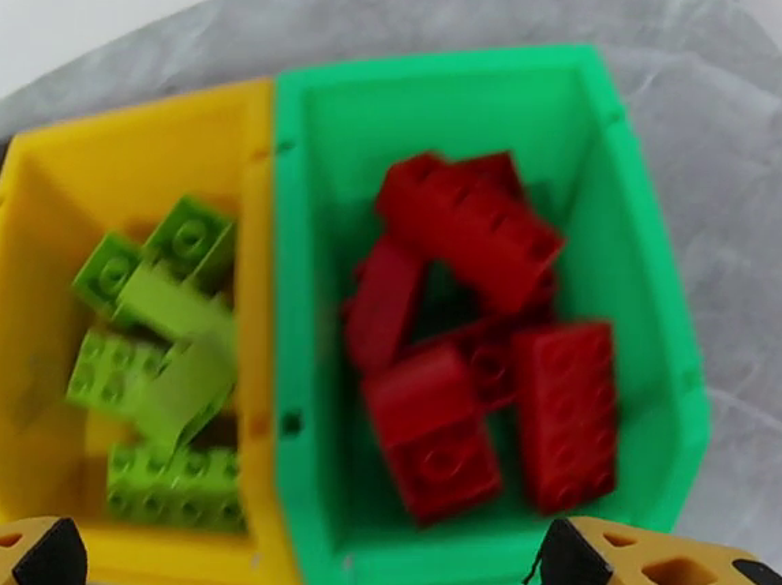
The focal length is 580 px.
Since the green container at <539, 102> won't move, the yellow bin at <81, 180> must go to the right in the image to meet it.
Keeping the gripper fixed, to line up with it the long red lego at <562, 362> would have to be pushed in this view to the left.
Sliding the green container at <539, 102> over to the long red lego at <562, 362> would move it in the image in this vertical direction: down.
